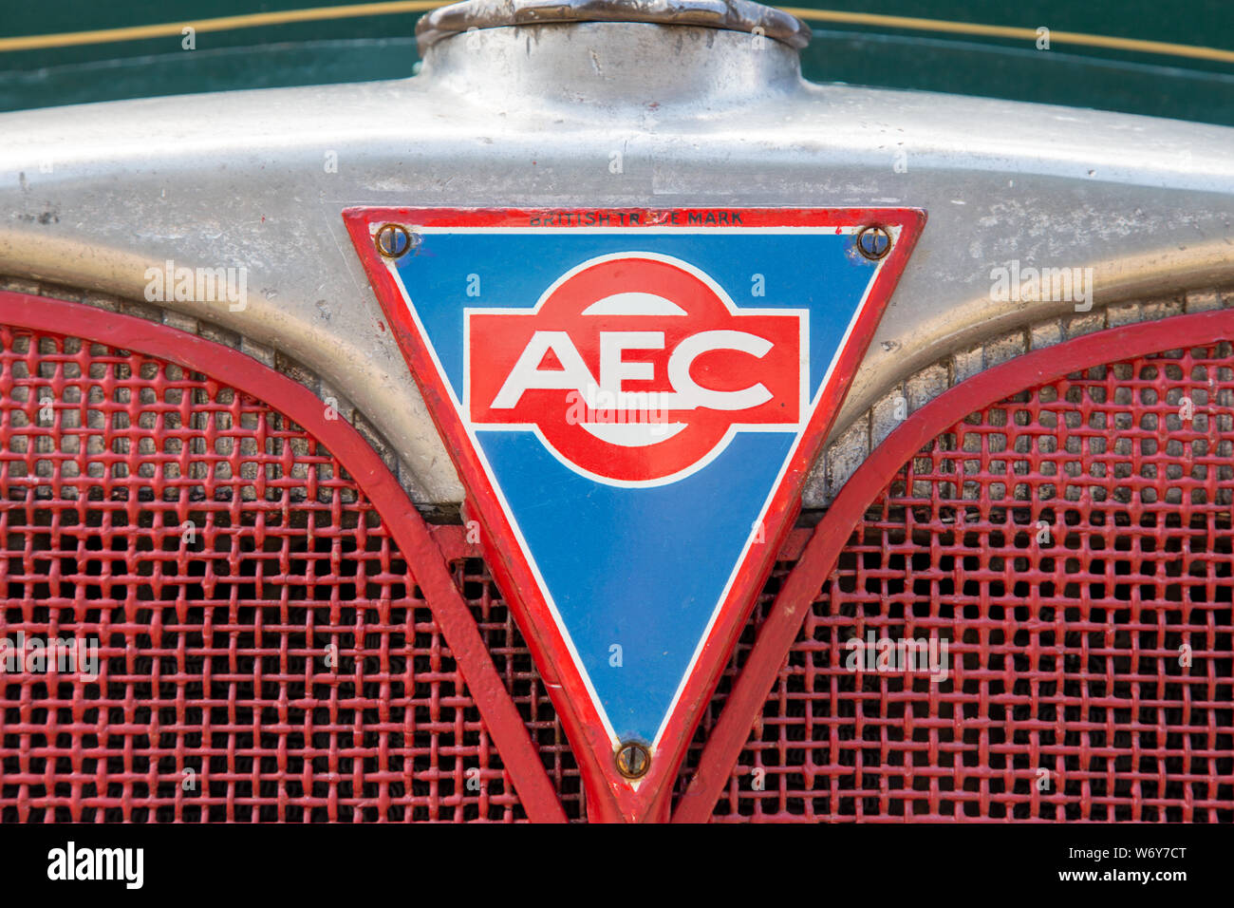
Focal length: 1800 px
Work out how long the triangular badge near (630, 430) is. [mm]
=> 165 mm
Give me the depth of the triangular badge near (630, 430). [mm]
=> 490 mm
